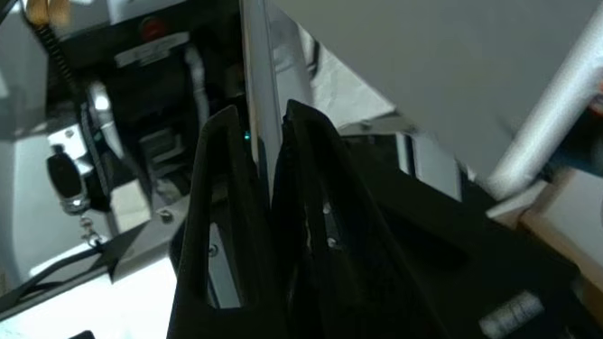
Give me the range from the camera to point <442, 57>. 235 mm.
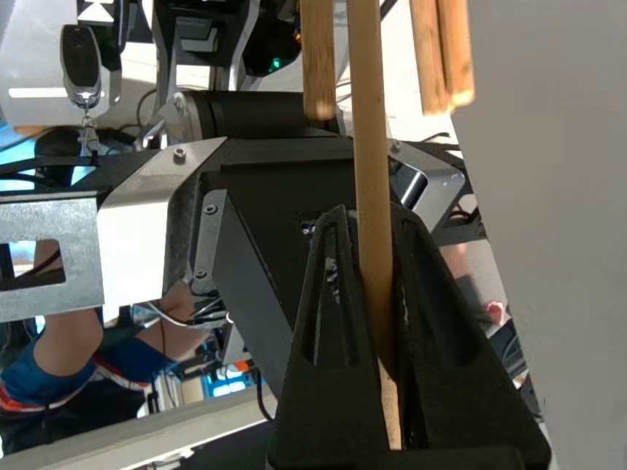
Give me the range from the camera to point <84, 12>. 615 mm.
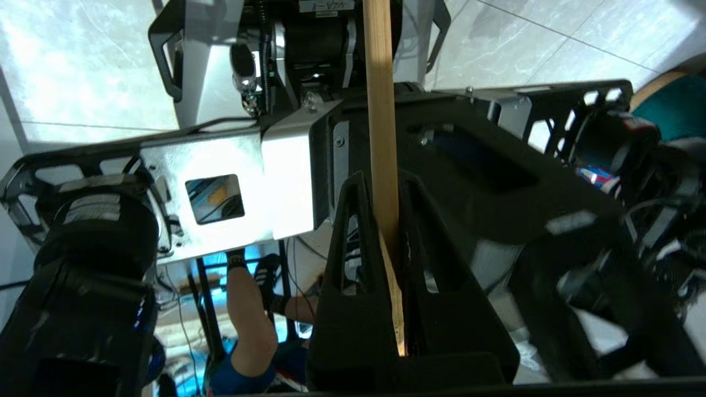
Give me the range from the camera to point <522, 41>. 1104 mm.
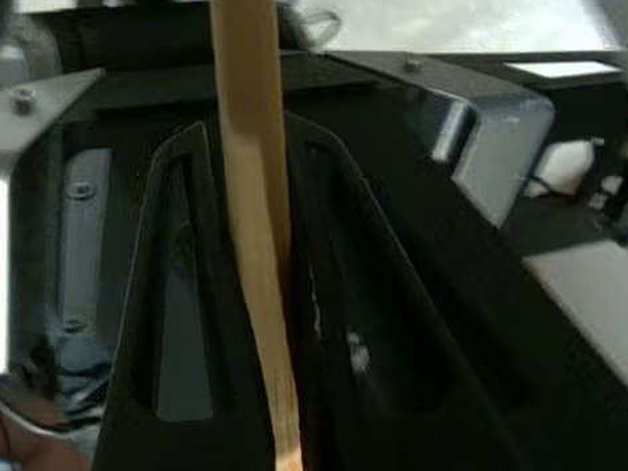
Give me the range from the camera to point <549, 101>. 500 mm.
